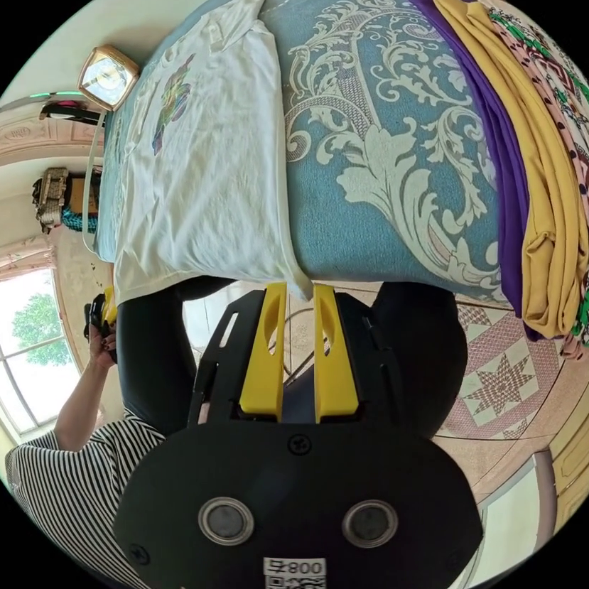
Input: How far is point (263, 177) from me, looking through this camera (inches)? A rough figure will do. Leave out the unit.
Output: 9
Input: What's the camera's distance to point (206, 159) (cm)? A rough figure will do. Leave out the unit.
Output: 28
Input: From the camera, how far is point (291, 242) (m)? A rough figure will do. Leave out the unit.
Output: 0.23
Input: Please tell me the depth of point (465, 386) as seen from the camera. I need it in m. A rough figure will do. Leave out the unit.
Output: 0.76
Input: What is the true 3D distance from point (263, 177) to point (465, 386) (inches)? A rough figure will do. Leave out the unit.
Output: 50
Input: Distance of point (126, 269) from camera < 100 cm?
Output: yes
